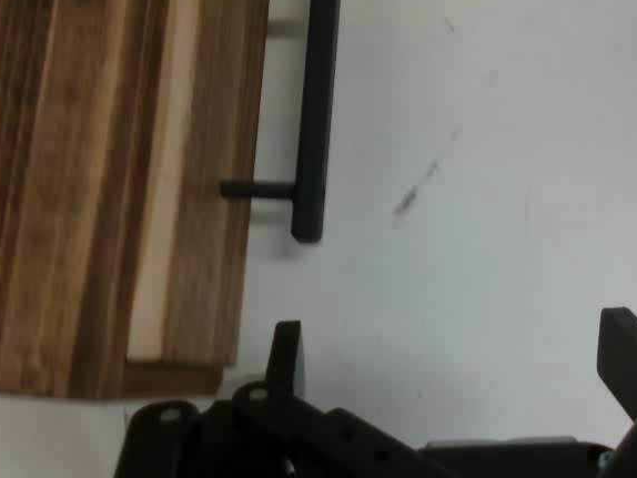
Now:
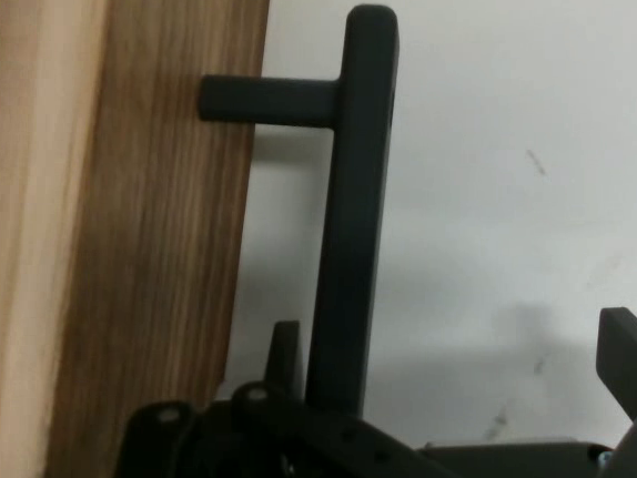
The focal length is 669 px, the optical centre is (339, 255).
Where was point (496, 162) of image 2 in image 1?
[427, 29]
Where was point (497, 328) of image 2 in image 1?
[429, 117]
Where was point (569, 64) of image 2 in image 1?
out of view
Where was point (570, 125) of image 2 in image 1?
[467, 7]
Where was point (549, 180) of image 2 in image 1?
[456, 37]
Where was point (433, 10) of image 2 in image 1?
out of view
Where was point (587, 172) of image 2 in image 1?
[476, 31]
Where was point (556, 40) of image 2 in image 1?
out of view
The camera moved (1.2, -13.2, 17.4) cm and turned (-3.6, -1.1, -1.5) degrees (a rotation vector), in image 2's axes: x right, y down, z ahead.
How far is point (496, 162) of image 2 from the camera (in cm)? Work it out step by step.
In image 1: (427, 29)
Lens distortion: small
Corrected for the turn = (427, 29) rotated by (3.6, 1.1, 1.5) degrees = (449, -17)
Parallax in y = -17 - 162 = -179 px
Pixels from centre = -17 - 255 = -272 px
Depth = (focal length * move down - pixels from centre * move ahead) / parallax = (669 * (-13.2) - (-272) * 17.4) / (-179) = (-8830.8 - (-4732.8)) / (-179) = -4098 / (-179) = 22.9 cm
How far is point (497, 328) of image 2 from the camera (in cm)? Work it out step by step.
In image 1: (429, 117)
Lens distortion: small
Corrected for the turn = (429, 117) rotated by (3.6, 1.1, 1.5) degrees = (448, 75)
Parallax in y = 75 - 328 = -253 px
Pixels from centre = 75 - 255 = -180 px
Depth = (focal length * move down - pixels from centre * move ahead) / parallax = (669 * (-13.2) - (-180) * 17.4) / (-253) = (-8830.8 - (-3132)) / (-253) = -5698.8 / (-253) = 22.5 cm
